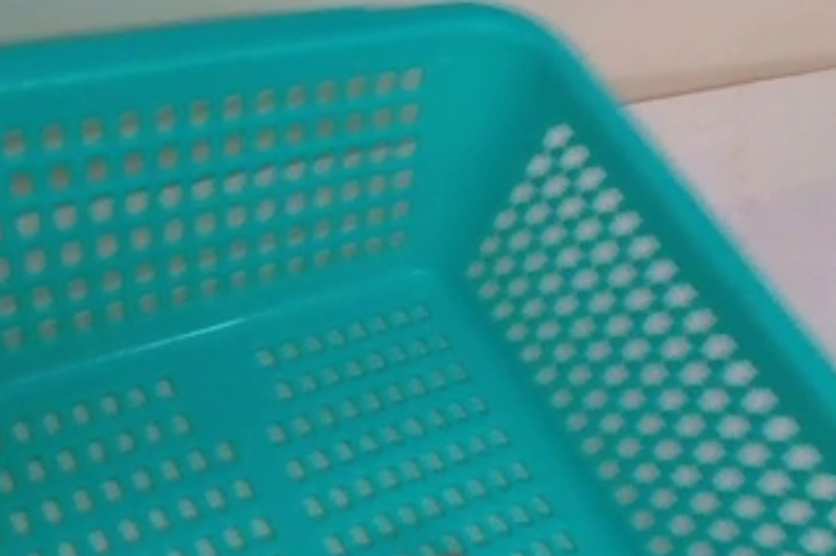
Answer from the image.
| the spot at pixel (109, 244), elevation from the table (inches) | 1.8 |
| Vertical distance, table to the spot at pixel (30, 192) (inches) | 2.7 |
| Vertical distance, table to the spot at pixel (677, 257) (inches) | 3.7 |
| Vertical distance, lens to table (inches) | 12.3 |
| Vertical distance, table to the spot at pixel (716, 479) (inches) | 2.2 |
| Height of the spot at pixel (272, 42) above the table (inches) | 4.1 |
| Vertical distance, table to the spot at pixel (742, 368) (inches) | 3.5 |
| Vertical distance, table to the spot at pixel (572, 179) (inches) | 3.2 |
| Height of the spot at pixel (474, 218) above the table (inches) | 1.5 |
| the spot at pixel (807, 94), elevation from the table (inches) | 0.0 |
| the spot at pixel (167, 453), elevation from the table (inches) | 0.0 |
